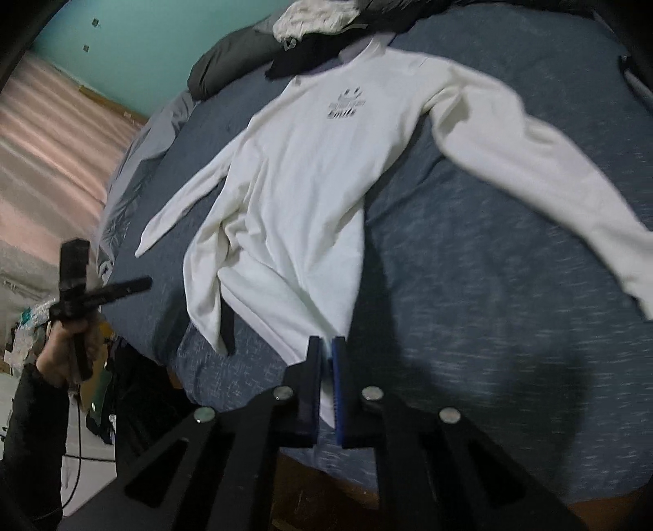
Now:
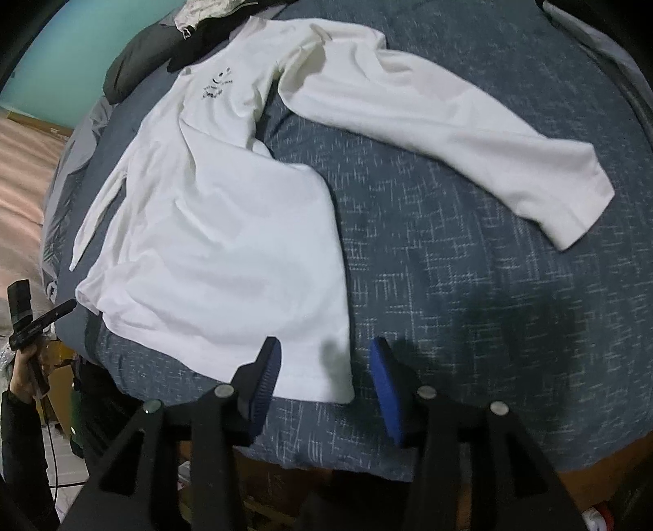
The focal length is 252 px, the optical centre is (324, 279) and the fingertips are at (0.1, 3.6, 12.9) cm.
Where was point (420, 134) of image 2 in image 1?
[574, 215]
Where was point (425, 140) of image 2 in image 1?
[578, 222]
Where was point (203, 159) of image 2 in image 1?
[336, 178]
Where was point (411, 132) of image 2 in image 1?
[567, 212]
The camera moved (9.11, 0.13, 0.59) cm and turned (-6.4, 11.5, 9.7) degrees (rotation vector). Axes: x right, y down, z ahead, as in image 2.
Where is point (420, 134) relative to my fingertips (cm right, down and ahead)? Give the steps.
Same point in image 1: (574, 215)
Lens distortion: too large to triangulate
Depth by eye ≈ 13.9 cm
Right of the camera ≈ 6.4 cm
Down from the camera ≈ -9.7 cm
From the fingertips = (right, down, depth) − fingertips = (6.4, -9.7, 13.9) − (0.1, 3.6, 12.9) = (6.3, -13.3, 1.0) cm
If I closed now, would that point be between the fingertips? no
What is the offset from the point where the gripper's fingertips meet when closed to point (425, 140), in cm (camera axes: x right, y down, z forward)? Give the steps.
Same point in image 1: (578, 222)
Lens distortion: too large to triangulate
Depth by eye ≈ 13.8 cm
Right of the camera ≈ 6.7 cm
Down from the camera ≈ -9.2 cm
From the fingertips = (right, down, depth) − fingertips = (6.7, -9.2, 13.8) − (0.1, 3.6, 12.9) = (6.6, -12.8, 0.9) cm
If I closed now, would that point be between the fingertips? no
